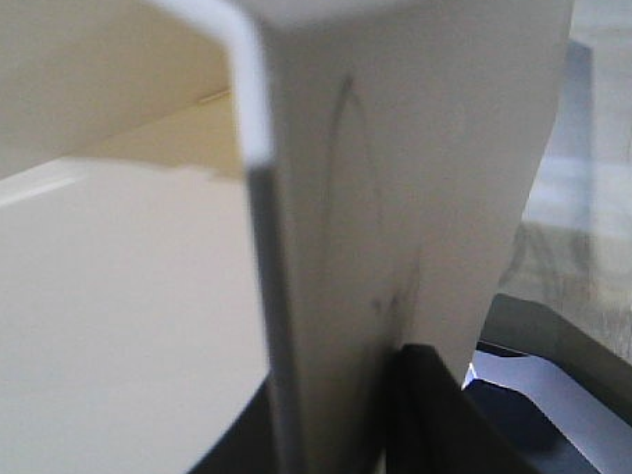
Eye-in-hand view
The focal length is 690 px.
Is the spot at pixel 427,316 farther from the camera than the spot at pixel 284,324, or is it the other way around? spot at pixel 427,316
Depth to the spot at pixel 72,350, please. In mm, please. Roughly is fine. 291
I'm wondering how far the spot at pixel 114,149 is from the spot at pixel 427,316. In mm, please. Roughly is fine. 323
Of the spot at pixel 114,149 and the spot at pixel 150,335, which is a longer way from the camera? spot at pixel 114,149
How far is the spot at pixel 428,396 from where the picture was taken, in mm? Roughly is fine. 94
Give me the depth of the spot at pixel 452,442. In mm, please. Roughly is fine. 83
